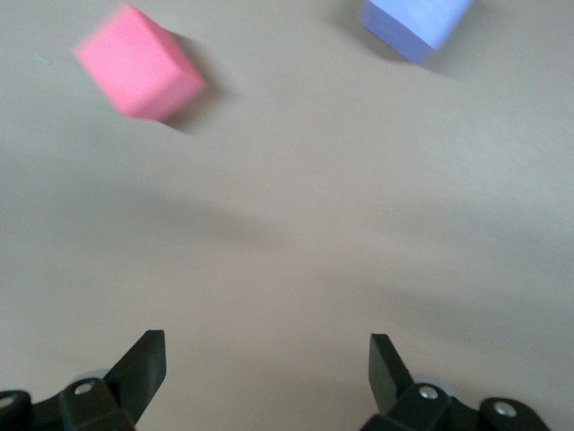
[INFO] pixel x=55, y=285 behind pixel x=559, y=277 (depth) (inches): 2.5
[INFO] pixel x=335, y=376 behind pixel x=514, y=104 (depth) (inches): 2.9
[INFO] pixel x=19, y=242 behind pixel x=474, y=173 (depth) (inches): 2.7
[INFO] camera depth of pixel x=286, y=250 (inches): 13.6
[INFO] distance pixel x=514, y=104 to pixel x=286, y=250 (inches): 9.4
